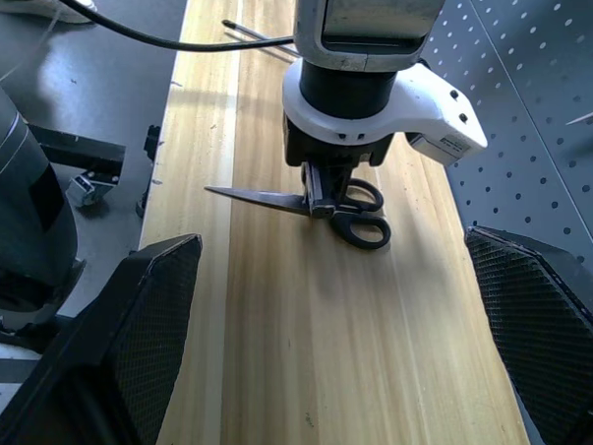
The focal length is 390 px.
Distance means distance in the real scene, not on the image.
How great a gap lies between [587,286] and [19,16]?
1360 mm

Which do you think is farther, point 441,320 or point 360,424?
point 441,320

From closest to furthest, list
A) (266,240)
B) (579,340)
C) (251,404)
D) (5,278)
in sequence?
(579,340) < (251,404) < (266,240) < (5,278)

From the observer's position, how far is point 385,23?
0.491 feet

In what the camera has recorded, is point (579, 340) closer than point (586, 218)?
Yes

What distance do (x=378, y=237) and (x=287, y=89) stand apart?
158 mm

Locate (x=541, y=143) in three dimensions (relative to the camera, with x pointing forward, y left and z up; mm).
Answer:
(321, -206, 67)

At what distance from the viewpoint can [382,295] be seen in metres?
0.29

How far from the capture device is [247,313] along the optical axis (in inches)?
9.27

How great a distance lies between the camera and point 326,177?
0.24 m

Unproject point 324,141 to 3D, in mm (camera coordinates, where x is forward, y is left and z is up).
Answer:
(208, -15, 44)

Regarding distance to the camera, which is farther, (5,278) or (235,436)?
(5,278)

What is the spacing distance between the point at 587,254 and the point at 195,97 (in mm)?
317

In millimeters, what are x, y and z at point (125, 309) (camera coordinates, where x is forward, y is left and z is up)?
(63, 28, -14)

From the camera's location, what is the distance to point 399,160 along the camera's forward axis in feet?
1.26

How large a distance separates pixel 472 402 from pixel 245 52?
34.7 centimetres

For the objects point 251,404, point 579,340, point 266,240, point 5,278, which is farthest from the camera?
point 5,278

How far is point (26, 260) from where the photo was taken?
361 millimetres

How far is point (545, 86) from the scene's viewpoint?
32.6cm

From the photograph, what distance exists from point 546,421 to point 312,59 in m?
0.15

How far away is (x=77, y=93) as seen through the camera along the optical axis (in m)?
0.99

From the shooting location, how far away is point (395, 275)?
1.006ft

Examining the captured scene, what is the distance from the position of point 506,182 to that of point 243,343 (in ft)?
0.90
